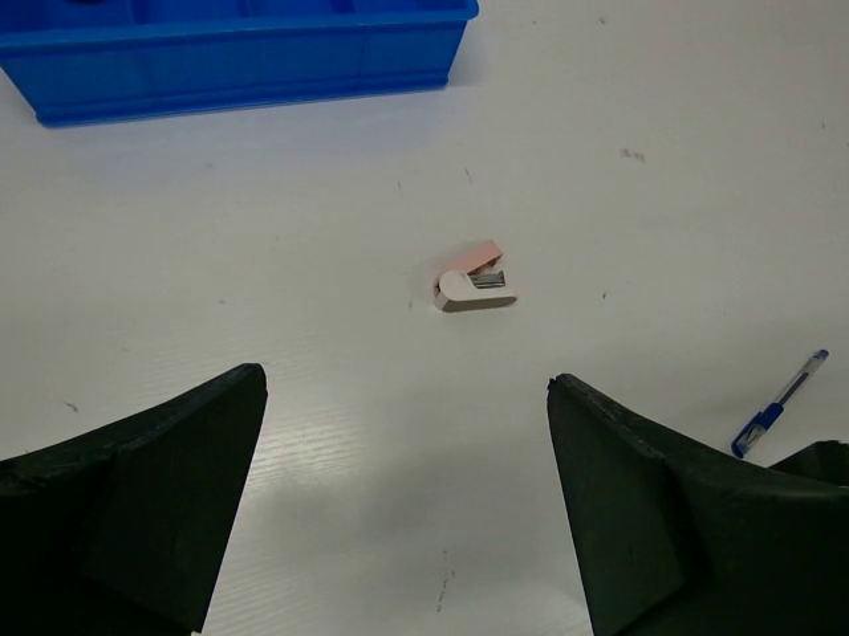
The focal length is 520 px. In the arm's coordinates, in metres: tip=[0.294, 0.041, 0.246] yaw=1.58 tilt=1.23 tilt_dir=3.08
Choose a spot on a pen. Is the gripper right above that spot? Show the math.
Pen: at (783, 402)
Where the gripper would land: (350, 456)
Gap right in the image ≈ 0.376 m
Gap up in the image ≈ 0.058 m
Image right, in the arm's axes = (cos(yaw), sin(yaw)) = (cos(1.58), sin(1.58)) = (-0.009, 1.000)
Image up, in the arm's axes = (-sin(yaw), cos(yaw)) = (-1.000, -0.009)
Move = gap right × image right + gap up × image up = 0.376 × (-0.009, 1.000) + 0.058 × (-1.000, -0.009) = (-0.061, 0.375) m
New position = tip + move = (0.294, 0.041) + (-0.061, 0.375) = (0.233, 0.416) m
Length of the move = √((-0.061)² + 0.375²) = 0.380 m
Lined up (within 0.02 m)? 0.380 ≥ 0.02, so no
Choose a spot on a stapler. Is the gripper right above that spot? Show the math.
Stapler: at (474, 284)
Where the gripper would land: (350, 456)
Gap right in the image ≈ 0.087 m
Gap up in the image ≈ 0.132 m
Image right, in the arm's axes = (cos(yaw), sin(yaw)) = (cos(1.58), sin(1.58)) = (-0.009, 1.000)
Image up, in the arm's axes = (-sin(yaw), cos(yaw)) = (-1.000, -0.009)
Move = gap right × image right + gap up × image up = 0.087 × (-0.009, 1.000) + 0.132 × (-1.000, -0.009) = (-0.133, 0.086) m
New position = tip + move = (0.294, 0.041) + (-0.133, 0.086) = (0.161, 0.127) m
Length of the move = √((-0.133)² + 0.086²) = 0.158 m
Lined up (within 0.02 m)? 0.158 ≥ 0.02, so no
